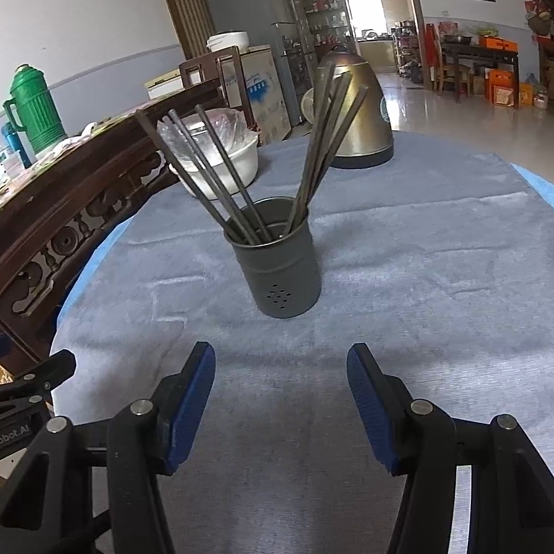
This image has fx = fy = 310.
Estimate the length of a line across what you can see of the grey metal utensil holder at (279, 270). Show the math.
Real size ≈ 12.4 cm
Edges: (255, 203), (305, 311)
Size in pixels = sqrt((305 - 255)^2 + (311 - 203)^2) = 119 px
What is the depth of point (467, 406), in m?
0.20
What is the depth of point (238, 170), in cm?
53.7
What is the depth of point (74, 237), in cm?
51.7
